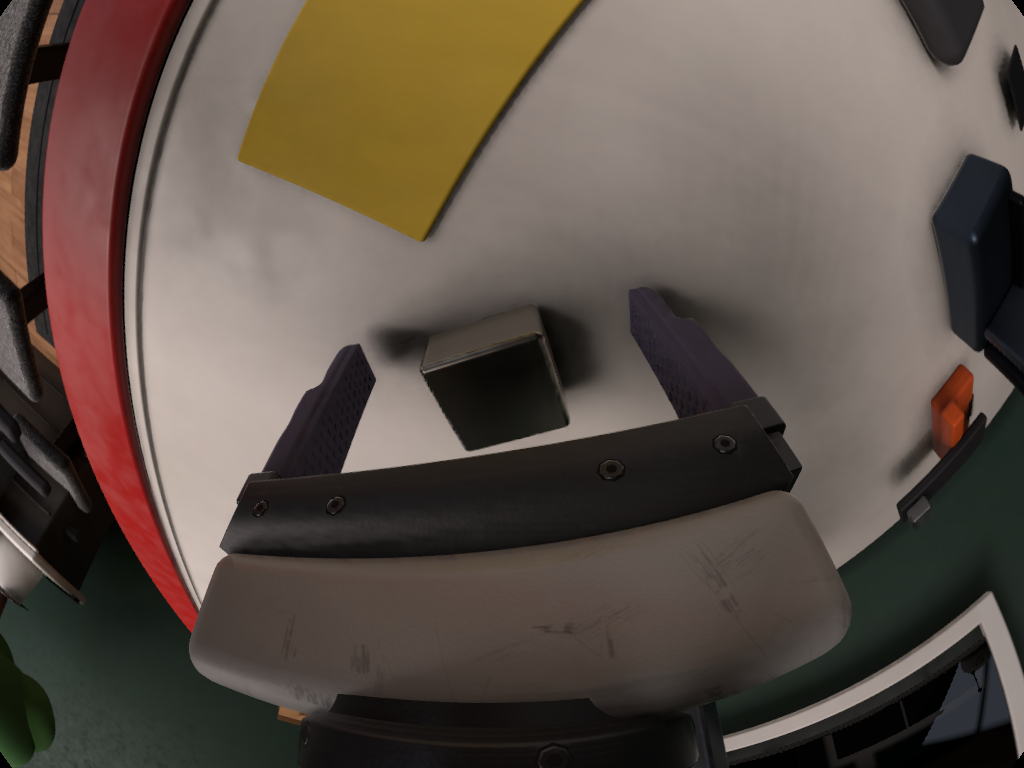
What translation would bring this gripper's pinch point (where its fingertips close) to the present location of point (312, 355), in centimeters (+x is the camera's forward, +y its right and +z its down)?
(1.6, -8.9, 0.6)

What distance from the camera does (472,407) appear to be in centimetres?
15.3

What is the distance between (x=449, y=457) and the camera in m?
0.211

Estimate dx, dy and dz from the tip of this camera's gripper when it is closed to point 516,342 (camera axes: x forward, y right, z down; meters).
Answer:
(-0.015, 0.009, 0.005)

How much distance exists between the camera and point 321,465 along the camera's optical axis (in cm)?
10.7

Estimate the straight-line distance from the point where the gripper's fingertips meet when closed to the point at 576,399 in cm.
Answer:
6.1

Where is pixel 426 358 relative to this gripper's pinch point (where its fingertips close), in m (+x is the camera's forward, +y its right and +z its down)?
(-0.005, -0.026, 0.010)

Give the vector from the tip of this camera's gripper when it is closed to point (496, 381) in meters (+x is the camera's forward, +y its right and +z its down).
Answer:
(-0.005, 0.001, 0.019)

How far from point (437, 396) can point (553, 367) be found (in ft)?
0.155

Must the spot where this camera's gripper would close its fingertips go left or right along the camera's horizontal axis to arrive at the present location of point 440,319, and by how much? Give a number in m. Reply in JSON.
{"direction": "left", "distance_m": 0.023}

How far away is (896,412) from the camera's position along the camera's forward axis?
0.716 feet

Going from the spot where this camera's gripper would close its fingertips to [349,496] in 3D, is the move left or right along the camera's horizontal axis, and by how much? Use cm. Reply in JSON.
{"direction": "left", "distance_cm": 2.3}

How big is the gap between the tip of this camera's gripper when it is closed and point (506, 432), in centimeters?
4.2

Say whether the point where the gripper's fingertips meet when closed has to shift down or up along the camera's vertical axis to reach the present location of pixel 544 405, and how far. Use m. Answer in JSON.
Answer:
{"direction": "down", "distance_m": 0.028}

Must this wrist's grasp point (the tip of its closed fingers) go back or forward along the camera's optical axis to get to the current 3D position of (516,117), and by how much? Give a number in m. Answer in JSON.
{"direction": "back", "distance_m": 0.040}

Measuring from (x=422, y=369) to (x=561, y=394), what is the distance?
0.056 meters

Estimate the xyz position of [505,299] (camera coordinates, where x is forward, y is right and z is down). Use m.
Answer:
(0.156, -0.003, -0.035)

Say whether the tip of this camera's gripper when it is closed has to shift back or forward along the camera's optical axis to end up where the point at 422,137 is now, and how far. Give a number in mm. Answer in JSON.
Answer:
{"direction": "back", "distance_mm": 41}

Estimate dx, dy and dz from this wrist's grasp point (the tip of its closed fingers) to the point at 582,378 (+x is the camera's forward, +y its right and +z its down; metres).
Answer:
(0.030, 0.041, 0.017)

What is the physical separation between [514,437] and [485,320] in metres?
0.052
